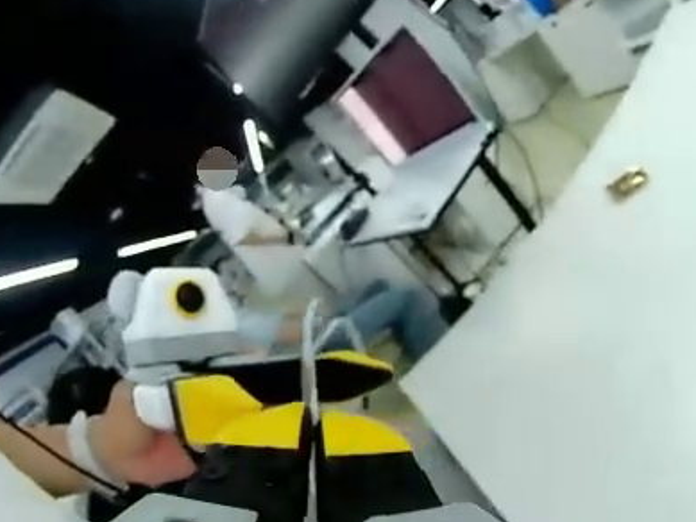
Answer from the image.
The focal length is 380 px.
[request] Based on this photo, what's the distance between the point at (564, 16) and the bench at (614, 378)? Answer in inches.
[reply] Roughly 107.5 in.
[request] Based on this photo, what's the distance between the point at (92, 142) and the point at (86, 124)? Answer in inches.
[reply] Roughly 10.2 in.
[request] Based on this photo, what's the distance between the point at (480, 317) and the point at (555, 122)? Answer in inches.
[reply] Roughly 117.0 in.
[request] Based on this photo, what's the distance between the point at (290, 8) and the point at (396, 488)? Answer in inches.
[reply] Roughly 29.3 in.
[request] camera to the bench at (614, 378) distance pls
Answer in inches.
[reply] It's about 9.8 in away.
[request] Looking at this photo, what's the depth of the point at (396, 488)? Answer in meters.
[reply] Estimated at 0.069 m.
